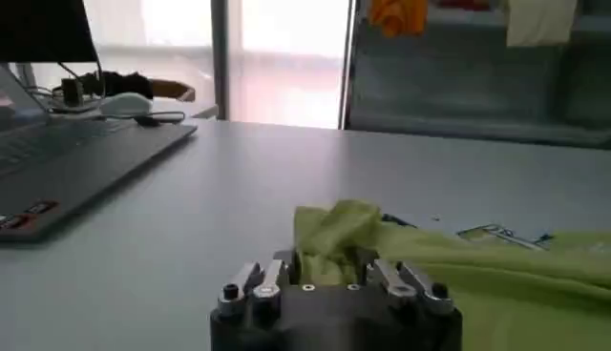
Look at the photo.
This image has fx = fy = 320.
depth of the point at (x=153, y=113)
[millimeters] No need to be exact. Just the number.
681
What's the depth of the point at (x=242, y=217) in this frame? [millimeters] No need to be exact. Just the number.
281
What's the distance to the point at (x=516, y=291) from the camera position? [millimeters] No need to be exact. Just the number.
187
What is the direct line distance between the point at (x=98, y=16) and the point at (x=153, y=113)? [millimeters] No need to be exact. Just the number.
1559
